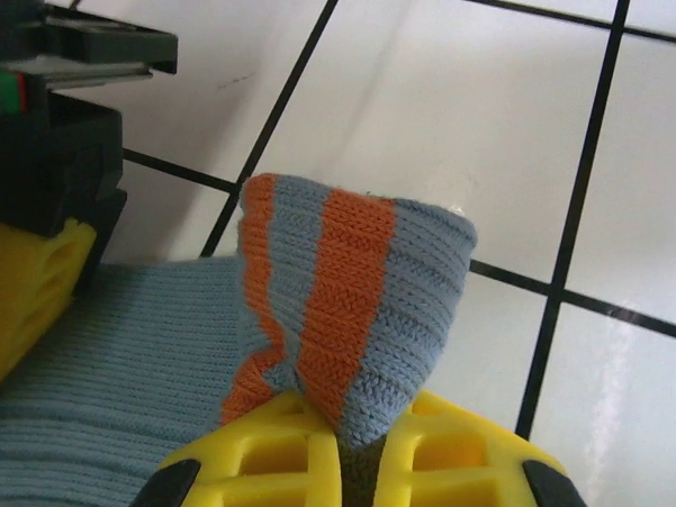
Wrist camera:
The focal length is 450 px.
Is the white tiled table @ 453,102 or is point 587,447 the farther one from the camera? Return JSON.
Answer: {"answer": "white tiled table @ 453,102"}
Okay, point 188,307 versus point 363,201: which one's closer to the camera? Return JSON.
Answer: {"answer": "point 363,201"}
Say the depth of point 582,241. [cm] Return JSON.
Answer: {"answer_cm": 12.9}
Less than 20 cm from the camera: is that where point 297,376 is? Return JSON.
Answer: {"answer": true}
